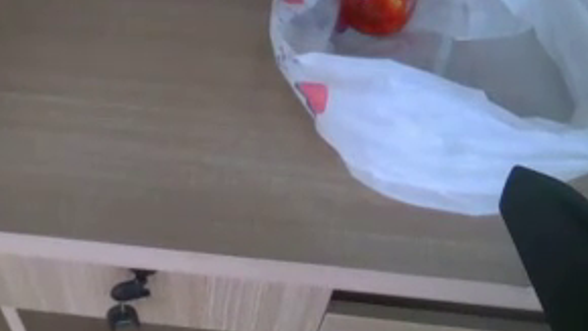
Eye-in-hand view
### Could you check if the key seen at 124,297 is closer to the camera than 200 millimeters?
no

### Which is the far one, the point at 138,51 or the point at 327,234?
Between the point at 138,51 and the point at 327,234, the object deeper in the scene is the point at 138,51.

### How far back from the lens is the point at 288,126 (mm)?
Looking through the camera, the point at 288,126 is about 533 millimeters away.

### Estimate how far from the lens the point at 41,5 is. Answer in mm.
Relative to the camera, the point at 41,5 sits at a depth of 586 millimeters.

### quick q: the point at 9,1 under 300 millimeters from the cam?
no

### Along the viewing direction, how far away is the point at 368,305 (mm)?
The point at 368,305 lies at roughly 558 millimeters from the camera.

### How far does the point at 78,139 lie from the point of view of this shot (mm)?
The photo places the point at 78,139 at a depth of 496 millimeters.

